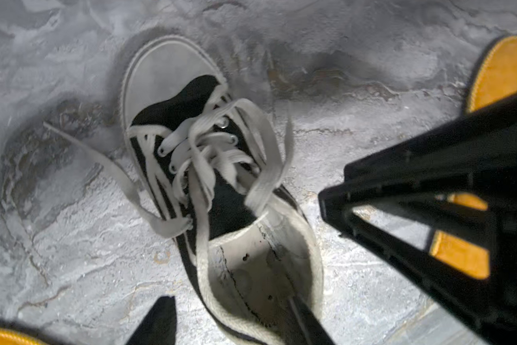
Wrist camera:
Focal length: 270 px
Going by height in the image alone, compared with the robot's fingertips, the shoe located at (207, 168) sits higher.
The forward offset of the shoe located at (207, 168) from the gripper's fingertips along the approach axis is 6.4 centimetres.
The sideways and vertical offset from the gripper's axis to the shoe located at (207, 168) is 1.3 centimetres left and 2.1 centimetres up.
